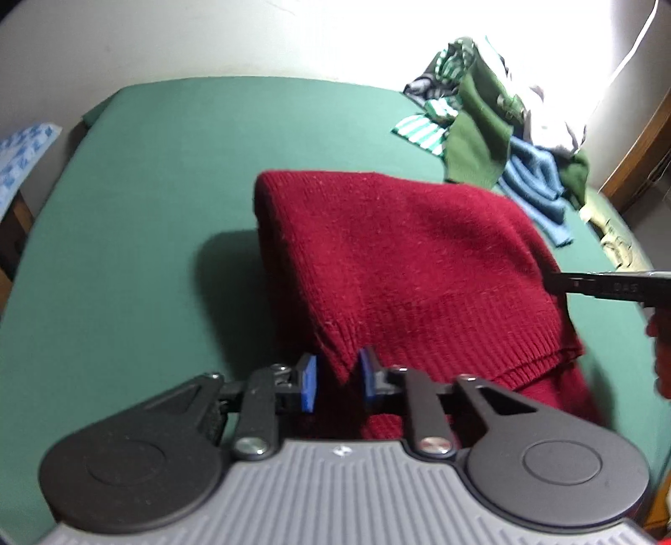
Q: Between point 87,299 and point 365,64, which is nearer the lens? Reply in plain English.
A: That would be point 87,299.
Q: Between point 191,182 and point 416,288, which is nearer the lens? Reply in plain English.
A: That would be point 416,288.
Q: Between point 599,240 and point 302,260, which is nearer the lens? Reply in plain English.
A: That would be point 302,260.
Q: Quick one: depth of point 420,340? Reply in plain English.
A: 16.2 centimetres or so.
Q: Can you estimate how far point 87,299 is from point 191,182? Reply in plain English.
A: Approximately 14.2 centimetres.
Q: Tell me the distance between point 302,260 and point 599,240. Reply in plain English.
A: 94.4 centimetres or so.
